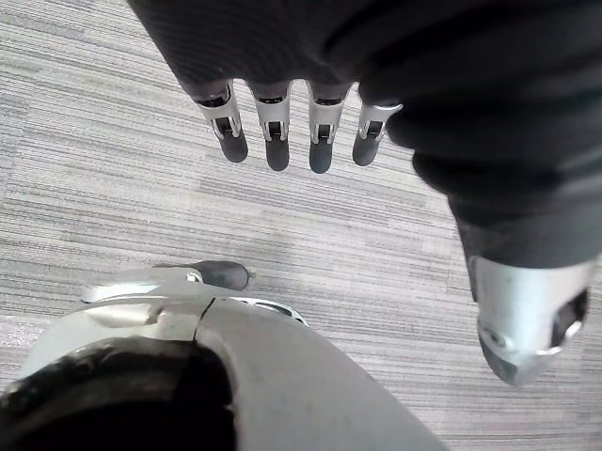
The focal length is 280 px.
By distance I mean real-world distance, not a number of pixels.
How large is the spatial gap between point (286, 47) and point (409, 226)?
63.5 centimetres

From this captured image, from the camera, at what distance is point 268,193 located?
57.9cm

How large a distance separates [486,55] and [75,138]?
0.643m

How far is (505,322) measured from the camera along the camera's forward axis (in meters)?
0.084

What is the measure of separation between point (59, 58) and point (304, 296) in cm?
61.6

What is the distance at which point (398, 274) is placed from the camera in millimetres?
645

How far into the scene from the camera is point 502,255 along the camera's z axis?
7.4 centimetres

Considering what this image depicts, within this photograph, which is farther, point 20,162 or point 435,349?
point 435,349

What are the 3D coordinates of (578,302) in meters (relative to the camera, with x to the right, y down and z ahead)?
(0.072, 0.018, 0.077)

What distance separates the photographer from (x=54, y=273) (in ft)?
1.605

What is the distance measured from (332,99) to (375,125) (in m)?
0.024

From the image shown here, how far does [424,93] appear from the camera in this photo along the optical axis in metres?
0.061

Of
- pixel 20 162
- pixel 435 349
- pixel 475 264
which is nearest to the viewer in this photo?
pixel 475 264

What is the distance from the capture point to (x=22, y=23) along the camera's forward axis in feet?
1.582

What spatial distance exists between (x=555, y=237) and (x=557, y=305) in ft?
0.079

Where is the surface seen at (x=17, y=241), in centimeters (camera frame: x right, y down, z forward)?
(-48.9, 1.1, 47.7)

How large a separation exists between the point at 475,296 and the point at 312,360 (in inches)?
2.49

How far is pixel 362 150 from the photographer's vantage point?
16.5 cm

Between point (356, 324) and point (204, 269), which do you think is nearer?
point (204, 269)

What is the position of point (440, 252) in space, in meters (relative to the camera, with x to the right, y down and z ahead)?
(0.308, 0.042, 0.677)

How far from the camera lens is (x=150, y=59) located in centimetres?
52.6

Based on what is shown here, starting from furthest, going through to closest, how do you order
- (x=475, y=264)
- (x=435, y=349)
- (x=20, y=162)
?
(x=435, y=349)
(x=20, y=162)
(x=475, y=264)
